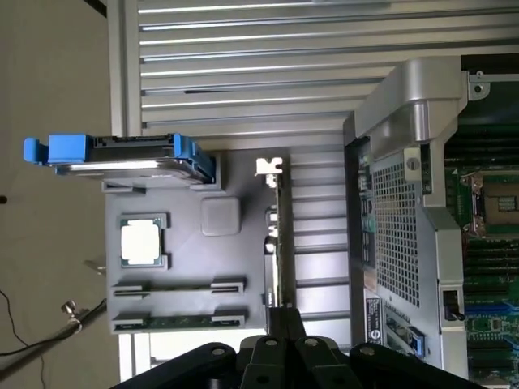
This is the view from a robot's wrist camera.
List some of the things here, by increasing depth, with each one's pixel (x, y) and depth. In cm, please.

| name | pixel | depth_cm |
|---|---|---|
| silver computer case | [408, 121] | 23.0 |
| metal bracket expansion card | [280, 269] | 29.4 |
| green motherboard | [482, 162] | 36.2 |

